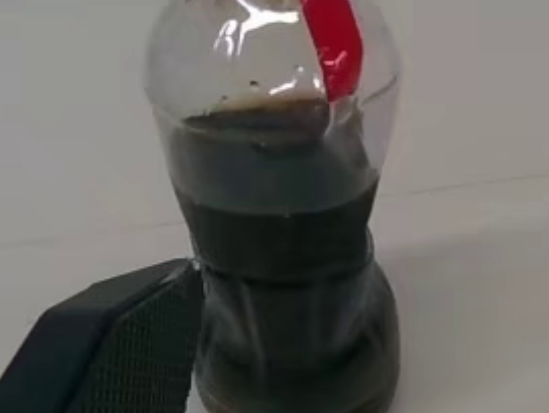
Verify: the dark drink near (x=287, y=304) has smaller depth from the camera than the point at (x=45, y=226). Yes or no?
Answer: yes
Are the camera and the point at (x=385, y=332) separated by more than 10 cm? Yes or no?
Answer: yes
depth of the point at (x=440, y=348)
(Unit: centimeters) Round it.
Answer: 24
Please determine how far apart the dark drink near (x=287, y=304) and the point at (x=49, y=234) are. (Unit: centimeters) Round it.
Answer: 17
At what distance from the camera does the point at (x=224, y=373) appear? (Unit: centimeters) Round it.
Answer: 20
